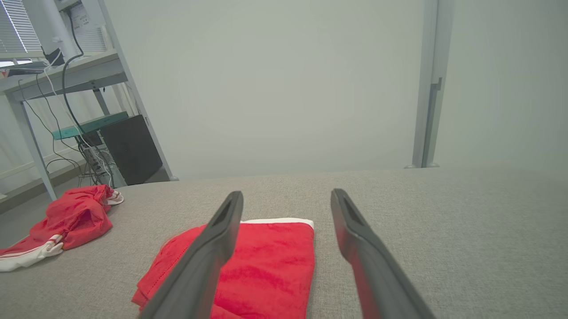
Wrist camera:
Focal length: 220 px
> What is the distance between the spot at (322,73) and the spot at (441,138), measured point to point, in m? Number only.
0.409
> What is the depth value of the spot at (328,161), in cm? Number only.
77.0
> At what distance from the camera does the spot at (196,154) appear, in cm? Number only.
88.8
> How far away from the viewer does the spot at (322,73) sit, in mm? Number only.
648
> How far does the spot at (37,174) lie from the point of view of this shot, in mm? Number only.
1944
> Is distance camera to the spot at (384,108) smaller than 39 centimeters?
no
